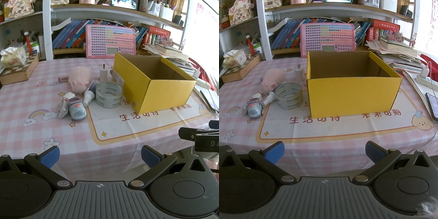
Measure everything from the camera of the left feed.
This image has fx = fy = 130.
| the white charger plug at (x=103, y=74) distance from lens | 18in |
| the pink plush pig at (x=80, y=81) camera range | 15in |
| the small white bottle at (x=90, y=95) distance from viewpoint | 14in |
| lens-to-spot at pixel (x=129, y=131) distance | 13in |
